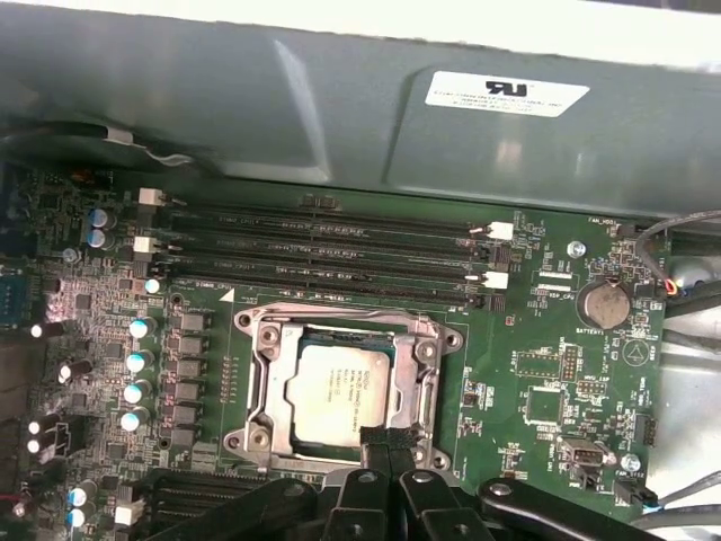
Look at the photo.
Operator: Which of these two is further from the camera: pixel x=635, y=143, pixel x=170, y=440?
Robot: pixel x=170, y=440
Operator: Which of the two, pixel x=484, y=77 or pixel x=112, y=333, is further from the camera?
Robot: pixel x=112, y=333
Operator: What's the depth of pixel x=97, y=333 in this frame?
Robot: 205 mm
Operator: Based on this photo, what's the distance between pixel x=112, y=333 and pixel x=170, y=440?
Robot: 57 mm
